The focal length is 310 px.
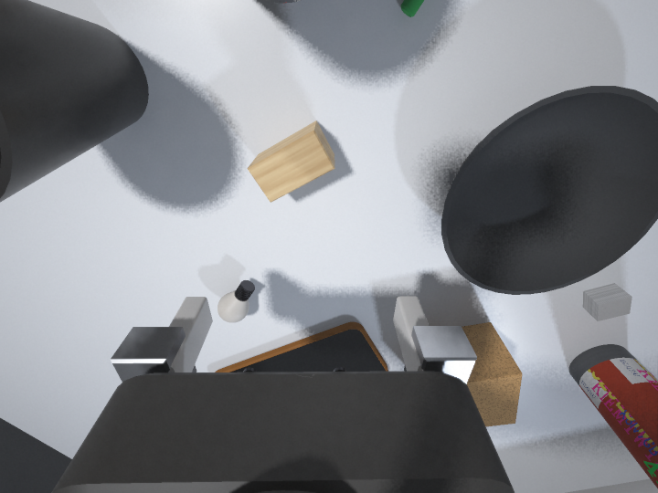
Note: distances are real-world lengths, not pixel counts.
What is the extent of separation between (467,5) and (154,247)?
24.7 cm

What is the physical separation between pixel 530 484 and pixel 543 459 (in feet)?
0.225

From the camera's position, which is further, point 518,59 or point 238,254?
point 238,254

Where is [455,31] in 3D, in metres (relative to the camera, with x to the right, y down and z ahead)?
(0.067, -0.113, 0.162)

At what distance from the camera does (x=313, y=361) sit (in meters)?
0.285

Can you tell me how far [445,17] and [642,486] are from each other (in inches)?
25.01

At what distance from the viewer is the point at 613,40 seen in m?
0.164

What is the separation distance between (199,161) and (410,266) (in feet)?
0.549

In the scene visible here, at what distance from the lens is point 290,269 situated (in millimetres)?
242

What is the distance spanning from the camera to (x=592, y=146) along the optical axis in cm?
18.4

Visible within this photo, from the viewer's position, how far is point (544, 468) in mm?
405

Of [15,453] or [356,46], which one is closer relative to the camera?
[356,46]

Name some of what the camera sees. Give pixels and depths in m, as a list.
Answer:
- bowl [556, 192]: 0.204 m
- phone [320, 353]: 0.279 m
- bulb [236, 303]: 0.234 m
- cup [59, 90]: 0.109 m
- block [292, 162]: 0.166 m

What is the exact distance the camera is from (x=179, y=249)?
232 millimetres

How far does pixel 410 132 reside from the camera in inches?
7.42

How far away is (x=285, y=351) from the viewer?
27.9 cm

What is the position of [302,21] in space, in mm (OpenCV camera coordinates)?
(-14, -117, 160)

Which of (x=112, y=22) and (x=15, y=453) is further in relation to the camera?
(x=15, y=453)
